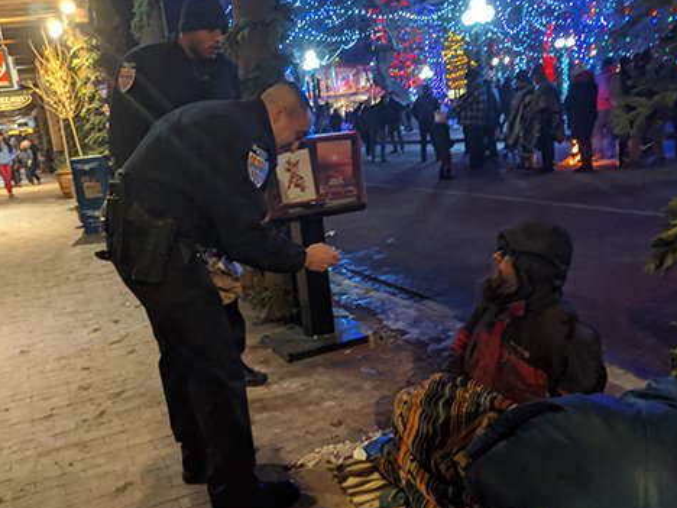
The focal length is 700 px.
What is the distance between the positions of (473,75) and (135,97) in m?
11.6

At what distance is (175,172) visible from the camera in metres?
2.66

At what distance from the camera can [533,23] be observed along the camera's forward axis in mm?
27067

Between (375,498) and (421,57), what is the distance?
3366 cm

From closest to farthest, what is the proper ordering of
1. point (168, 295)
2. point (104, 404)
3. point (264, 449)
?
point (168, 295) < point (264, 449) < point (104, 404)

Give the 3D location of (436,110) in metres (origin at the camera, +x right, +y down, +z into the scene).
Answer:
(2.18, -3.19, 15.64)

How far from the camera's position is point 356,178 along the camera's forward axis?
4.67 metres

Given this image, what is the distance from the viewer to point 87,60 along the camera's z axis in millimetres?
11491

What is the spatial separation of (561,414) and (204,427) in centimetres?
160

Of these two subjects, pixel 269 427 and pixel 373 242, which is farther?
pixel 373 242

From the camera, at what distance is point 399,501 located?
9.34 ft

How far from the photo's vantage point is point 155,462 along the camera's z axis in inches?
138

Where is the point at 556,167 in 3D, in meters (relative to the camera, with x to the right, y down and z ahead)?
(4.19, -1.67, 13.43)

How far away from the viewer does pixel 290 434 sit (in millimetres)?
3635

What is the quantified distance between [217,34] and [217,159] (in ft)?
5.18

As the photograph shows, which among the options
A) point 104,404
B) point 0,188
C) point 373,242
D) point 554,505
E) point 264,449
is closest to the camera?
point 554,505

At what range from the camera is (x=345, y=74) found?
53.3 m

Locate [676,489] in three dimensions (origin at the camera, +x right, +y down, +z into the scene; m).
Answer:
(0.76, 0.53, 1.56)

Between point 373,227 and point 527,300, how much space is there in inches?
276

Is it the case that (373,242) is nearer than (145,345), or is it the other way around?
(145,345)

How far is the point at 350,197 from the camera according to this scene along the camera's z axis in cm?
467

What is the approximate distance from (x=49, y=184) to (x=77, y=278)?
18.5 metres

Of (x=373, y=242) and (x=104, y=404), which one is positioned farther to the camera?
(x=373, y=242)
